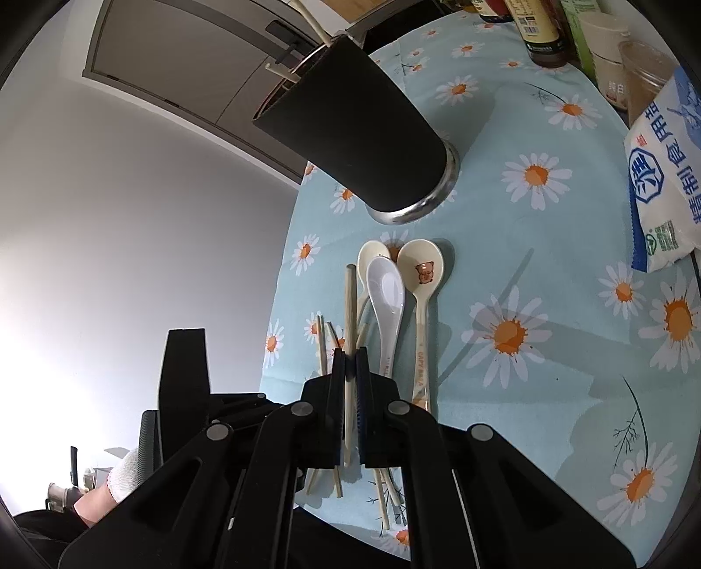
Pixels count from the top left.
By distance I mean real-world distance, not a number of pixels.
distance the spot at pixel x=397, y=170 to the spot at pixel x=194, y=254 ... 1374 millimeters
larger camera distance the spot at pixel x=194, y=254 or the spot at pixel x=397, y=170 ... The spot at pixel x=194, y=254
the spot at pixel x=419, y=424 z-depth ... 70 millimeters
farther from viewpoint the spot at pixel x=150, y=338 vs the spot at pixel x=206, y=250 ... The spot at pixel x=206, y=250
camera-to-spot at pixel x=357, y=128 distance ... 169 millimeters
